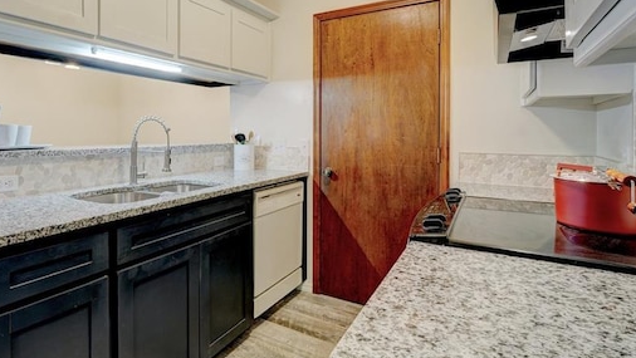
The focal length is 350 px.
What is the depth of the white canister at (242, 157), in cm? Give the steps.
Edges: (244, 143), (244, 171)
Physical size ~ 22.2 cm
Apparent size = 171 - 143 = 28 px
Distance from the camera = focal length * physical size / apparent size = 350 * 22.2 / 28 = 277.5 cm
